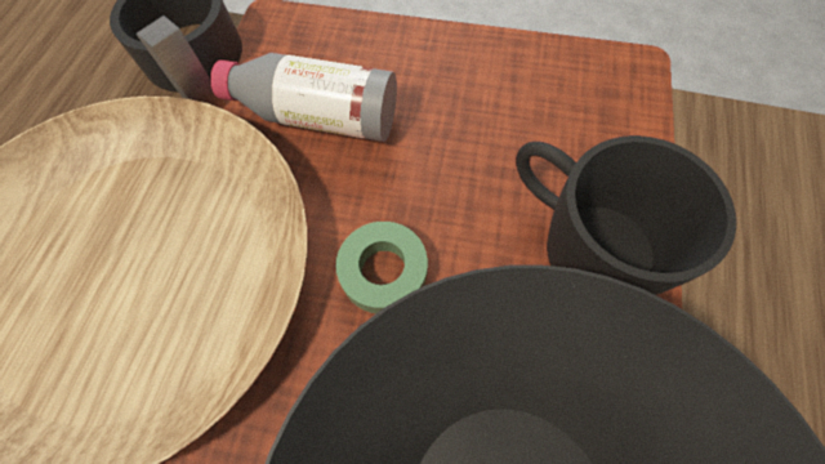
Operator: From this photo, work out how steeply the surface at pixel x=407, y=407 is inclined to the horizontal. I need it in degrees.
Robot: 58
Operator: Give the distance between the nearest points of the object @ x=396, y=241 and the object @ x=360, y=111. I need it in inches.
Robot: 2.7
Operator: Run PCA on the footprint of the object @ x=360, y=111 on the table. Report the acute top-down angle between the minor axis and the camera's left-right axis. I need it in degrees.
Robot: 74
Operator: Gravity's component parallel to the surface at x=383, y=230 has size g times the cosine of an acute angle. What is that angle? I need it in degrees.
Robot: 90
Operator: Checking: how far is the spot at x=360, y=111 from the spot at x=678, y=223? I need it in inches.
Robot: 9.1
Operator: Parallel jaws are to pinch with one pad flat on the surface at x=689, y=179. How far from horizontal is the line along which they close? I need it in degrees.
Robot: 2
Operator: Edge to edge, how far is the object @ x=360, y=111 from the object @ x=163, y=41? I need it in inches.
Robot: 0.2
